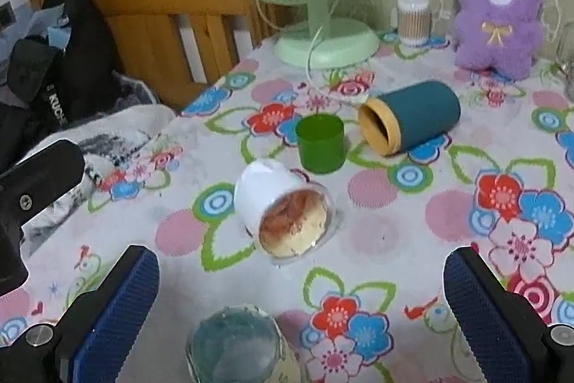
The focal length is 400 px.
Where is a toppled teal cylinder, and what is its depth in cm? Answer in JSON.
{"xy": [410, 114], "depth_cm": 42.0}
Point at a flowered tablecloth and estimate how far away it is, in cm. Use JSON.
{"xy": [552, 219], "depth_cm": 33.9}
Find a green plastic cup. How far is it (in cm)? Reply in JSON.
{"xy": [320, 142], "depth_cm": 40.8}
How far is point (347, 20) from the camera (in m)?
0.70
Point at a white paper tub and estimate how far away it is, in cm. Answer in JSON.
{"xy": [283, 219], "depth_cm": 38.4}
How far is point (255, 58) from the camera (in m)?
0.67
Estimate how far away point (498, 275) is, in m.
0.30
